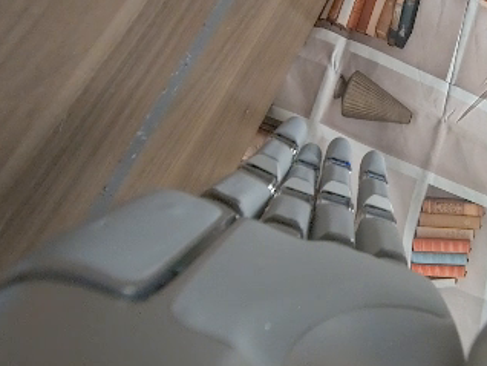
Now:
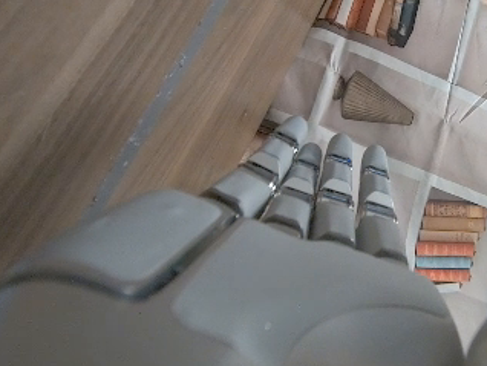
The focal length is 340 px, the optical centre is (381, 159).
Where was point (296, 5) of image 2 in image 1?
[298, 6]
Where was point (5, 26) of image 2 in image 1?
[29, 29]
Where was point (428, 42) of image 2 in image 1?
[427, 42]
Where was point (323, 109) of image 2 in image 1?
[324, 107]
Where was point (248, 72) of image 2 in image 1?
[251, 71]
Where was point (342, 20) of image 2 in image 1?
[343, 21]
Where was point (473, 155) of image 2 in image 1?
[470, 154]
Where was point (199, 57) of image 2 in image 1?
[204, 56]
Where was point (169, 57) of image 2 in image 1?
[175, 56]
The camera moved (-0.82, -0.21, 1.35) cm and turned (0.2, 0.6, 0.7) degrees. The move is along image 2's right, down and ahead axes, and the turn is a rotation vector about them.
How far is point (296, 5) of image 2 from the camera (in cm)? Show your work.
In image 1: (298, 6)
Lens distortion: small, but non-square pixels can throw off triangulation
Estimated depth ~ 45.0 cm
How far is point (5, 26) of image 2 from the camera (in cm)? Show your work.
In image 1: (29, 29)
Lens distortion: small, but non-square pixels can throw off triangulation
Estimated depth ~ 13.6 cm
